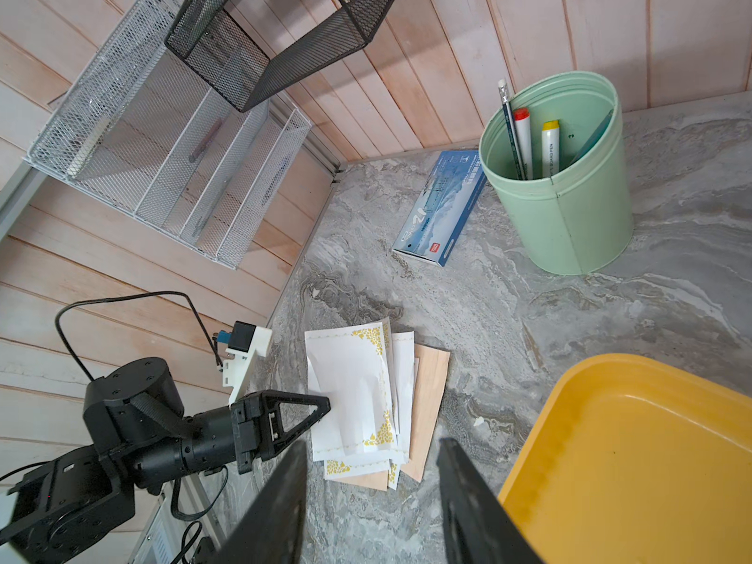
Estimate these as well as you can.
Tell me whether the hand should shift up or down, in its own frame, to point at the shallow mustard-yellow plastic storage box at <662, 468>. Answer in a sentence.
In the end effector's frame, the vertical direction toward the shallow mustard-yellow plastic storage box at <662, 468> is down.

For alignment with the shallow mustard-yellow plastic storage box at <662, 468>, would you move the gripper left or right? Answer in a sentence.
Horizontally, the shallow mustard-yellow plastic storage box at <662, 468> is offset from the gripper to the right.

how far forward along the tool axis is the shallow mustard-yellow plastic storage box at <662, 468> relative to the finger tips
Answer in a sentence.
Only counting the approach direction, the shallow mustard-yellow plastic storage box at <662, 468> is forward of the fingertip plane by 95 mm.

